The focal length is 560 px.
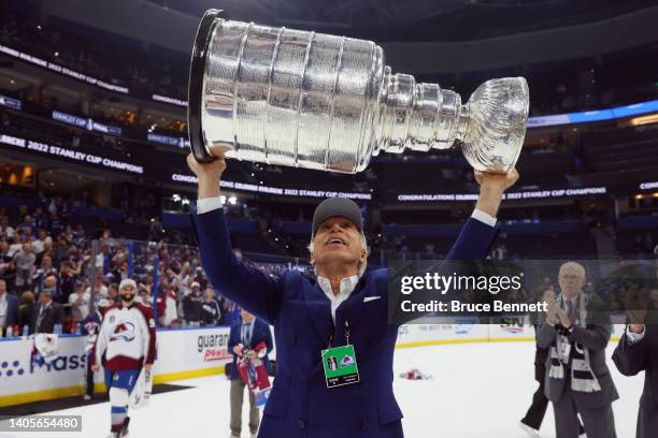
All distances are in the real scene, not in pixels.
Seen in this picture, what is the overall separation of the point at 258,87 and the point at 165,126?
3037 cm

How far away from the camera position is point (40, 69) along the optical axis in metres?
21.3

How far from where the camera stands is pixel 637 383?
29.4 feet

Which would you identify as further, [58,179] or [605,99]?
[605,99]

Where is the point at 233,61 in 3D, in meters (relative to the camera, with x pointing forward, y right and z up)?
(1.26, -0.21, 0.36)

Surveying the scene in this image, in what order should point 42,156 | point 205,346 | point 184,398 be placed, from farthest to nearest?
point 42,156 > point 205,346 > point 184,398

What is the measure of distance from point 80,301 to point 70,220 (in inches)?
477

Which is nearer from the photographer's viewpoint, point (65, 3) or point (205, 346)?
point (205, 346)

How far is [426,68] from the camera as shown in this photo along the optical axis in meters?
32.7

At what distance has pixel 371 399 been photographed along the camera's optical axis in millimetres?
1549

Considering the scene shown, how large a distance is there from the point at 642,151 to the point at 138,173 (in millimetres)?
24442

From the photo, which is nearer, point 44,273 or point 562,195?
point 44,273

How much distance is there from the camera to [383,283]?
1724mm

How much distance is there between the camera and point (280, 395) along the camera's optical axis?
1.59 m

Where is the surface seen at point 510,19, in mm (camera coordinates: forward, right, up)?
(29578, 9611, 10580)

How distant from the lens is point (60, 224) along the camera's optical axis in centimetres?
1819

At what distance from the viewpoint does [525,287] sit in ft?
4.61

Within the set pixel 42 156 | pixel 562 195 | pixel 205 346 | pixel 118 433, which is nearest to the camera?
pixel 118 433

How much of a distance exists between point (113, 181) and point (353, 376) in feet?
83.7

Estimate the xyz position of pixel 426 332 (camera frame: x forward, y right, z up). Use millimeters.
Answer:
(16188, 2825, -3293)

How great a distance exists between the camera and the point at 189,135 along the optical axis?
1.28m

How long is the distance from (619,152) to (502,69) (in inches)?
311

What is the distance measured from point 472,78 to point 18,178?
24466 mm
